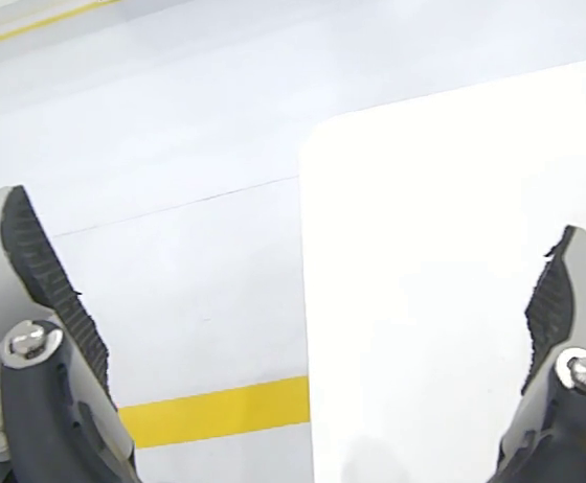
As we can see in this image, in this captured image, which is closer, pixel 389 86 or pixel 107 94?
pixel 389 86

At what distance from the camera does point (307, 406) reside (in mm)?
1039

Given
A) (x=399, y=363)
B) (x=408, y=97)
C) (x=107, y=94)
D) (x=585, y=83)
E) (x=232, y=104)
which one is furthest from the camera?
(x=107, y=94)

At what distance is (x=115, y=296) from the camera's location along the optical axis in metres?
1.358

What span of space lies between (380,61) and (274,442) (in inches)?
49.26

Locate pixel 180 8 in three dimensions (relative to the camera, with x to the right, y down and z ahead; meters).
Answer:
(-0.548, -1.130, 2.359)

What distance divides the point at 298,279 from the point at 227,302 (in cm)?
18.3

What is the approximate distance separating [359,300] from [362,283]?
1.4 centimetres

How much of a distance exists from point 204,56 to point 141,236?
3.038ft

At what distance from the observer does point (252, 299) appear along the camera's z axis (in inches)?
48.39

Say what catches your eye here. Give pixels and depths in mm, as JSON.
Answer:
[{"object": "pale glossy floor", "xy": [121, 83], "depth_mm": 2065}]

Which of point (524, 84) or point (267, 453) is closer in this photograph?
point (524, 84)

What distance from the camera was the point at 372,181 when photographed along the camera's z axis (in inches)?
16.85

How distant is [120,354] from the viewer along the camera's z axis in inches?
48.73

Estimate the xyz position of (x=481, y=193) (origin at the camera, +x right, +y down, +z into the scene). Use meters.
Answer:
(0.149, -0.037, 0.392)

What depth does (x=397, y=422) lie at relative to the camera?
1.007ft

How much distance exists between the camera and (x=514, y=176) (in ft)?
1.289

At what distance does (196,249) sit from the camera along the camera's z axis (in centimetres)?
138.0
